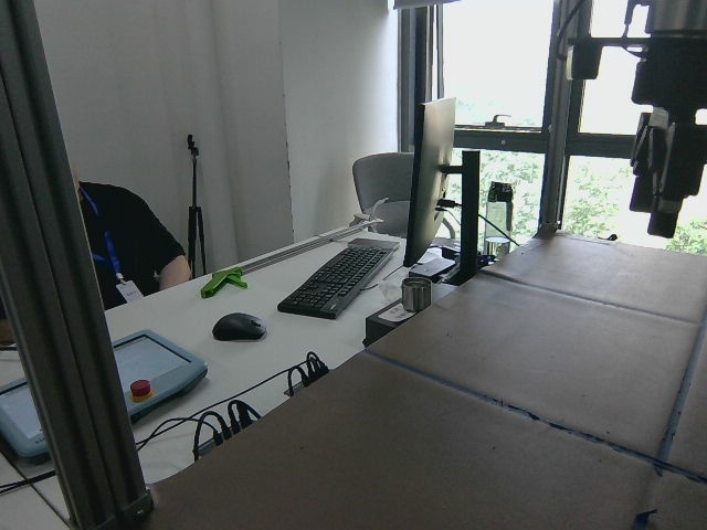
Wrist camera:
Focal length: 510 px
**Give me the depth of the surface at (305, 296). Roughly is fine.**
The surface at (305, 296) sits about 1191 millimetres away.

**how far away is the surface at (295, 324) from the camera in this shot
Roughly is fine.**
I'd estimate 1094 millimetres.

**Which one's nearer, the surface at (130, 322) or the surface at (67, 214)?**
The surface at (67, 214) is the nearer one.

